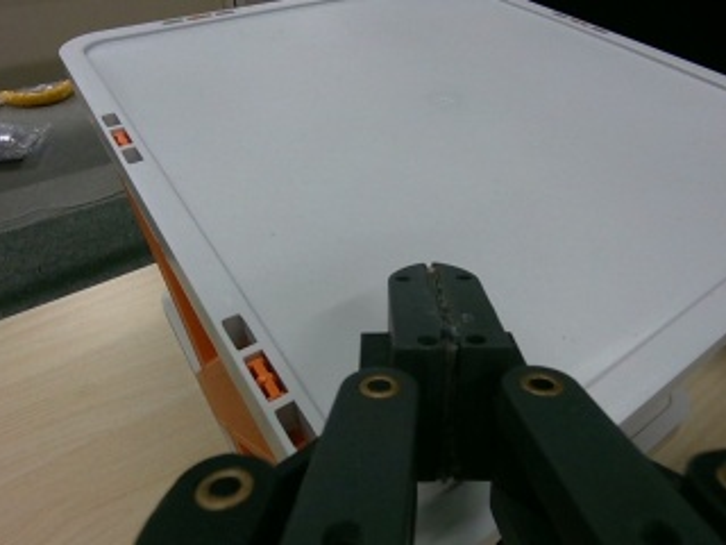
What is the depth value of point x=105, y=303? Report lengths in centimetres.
Point x=105, y=303 lies at roughly 34.3 cm from the camera.
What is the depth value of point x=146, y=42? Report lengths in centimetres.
Point x=146, y=42 lies at roughly 22.7 cm from the camera.
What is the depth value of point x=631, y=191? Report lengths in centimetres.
Point x=631, y=191 lies at roughly 15.2 cm from the camera.
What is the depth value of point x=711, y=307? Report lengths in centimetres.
Point x=711, y=307 lies at roughly 10.0 cm from the camera.
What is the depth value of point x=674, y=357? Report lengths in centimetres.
Point x=674, y=357 lies at roughly 9.0 cm from the camera.
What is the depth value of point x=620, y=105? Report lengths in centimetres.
Point x=620, y=105 lies at roughly 19.1 cm from the camera.
